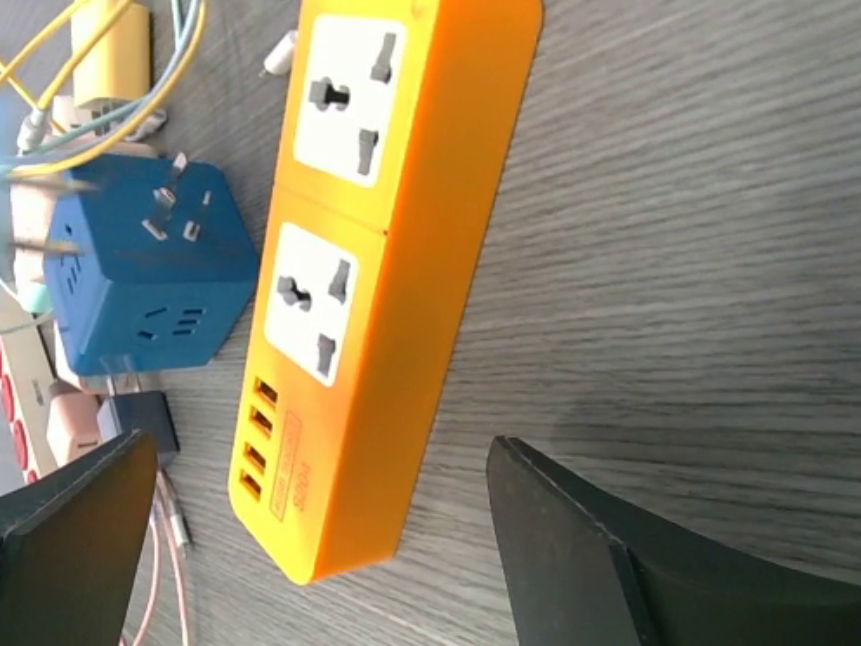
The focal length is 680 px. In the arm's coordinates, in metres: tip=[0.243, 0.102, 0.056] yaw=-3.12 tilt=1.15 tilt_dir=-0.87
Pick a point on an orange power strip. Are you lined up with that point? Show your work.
Orange power strip: pixel (415, 39)
Going straight down, the gripper lands at: (461, 430)
Offset right in the image ≈ 0.017 m (measured in the arm's xy plane; from this camera angle, the point appears left of the landing spot)
Offset up in the image ≈ 0.085 m
Image right, in the arm's axes = (cos(yaw), sin(yaw)) = (cos(-3.12), sin(-3.12)) = (-1.000, -0.022)
Image up, in the arm's axes = (-sin(yaw), cos(yaw)) = (0.022, -1.000)
Move = offset right × image right + offset up × image up = 0.017 × (-1.000, -0.022) + 0.085 × (0.022, -1.000) = (-0.015, -0.085) m
Target = tip + move = (0.243, 0.102) + (-0.015, -0.085) = (0.228, 0.017) m
Distance to move = √((-0.015)² + (-0.085)²) = 0.086 m
Lined up (within 0.02 m)? 0.086 ≥ 0.02, so no
